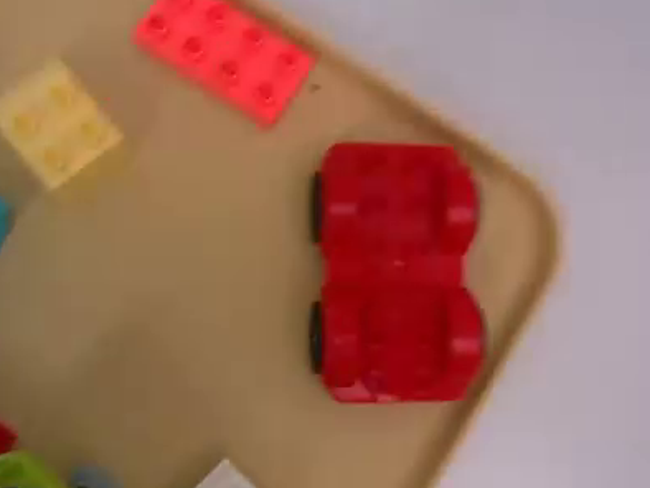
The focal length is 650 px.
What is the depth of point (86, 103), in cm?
23.2
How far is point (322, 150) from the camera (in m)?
0.260
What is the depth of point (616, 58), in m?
0.281
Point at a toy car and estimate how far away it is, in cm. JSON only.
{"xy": [395, 319], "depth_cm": 23.1}
